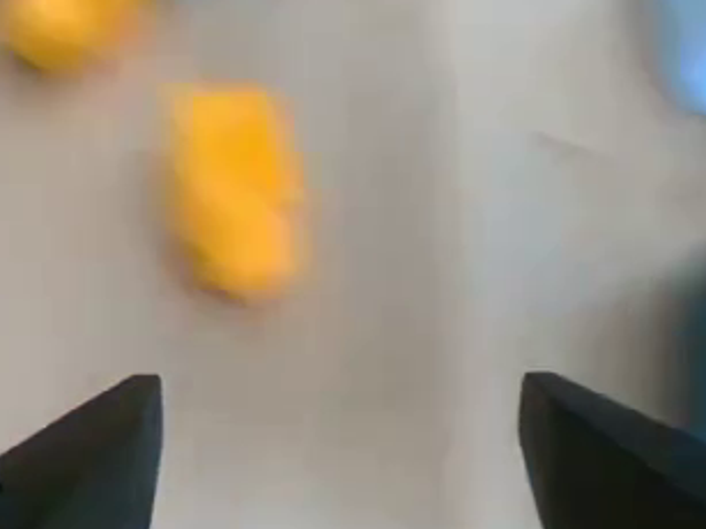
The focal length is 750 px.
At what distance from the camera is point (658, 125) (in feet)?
1.12

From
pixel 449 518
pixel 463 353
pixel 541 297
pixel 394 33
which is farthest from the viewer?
pixel 394 33

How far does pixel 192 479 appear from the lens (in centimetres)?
19.2

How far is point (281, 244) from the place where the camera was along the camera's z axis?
210mm

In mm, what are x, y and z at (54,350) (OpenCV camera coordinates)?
(-80, 23, 193)

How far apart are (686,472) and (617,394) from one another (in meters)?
0.19

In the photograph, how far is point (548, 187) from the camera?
0.972ft

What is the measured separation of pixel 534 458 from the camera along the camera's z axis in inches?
4.09

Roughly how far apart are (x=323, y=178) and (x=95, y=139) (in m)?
0.08

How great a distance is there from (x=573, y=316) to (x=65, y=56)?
19.2 cm

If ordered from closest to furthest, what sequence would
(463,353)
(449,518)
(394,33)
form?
(449,518) → (463,353) → (394,33)

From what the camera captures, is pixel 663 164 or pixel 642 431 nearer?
pixel 642 431

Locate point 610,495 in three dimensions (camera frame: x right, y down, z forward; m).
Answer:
(0.028, 0.025, 0.085)

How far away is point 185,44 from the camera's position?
0.853ft

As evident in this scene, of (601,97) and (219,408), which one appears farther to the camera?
(601,97)

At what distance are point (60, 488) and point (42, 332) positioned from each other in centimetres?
13.7

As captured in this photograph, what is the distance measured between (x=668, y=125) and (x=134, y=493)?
1.036 feet

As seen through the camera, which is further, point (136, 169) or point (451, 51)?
point (451, 51)

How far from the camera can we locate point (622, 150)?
1.062ft

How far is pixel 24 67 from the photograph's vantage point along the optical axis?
0.754 feet

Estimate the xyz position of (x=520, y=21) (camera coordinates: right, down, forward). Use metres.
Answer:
(0.072, -0.106, 0.339)

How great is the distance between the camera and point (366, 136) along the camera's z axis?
0.895ft

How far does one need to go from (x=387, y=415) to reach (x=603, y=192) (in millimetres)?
141
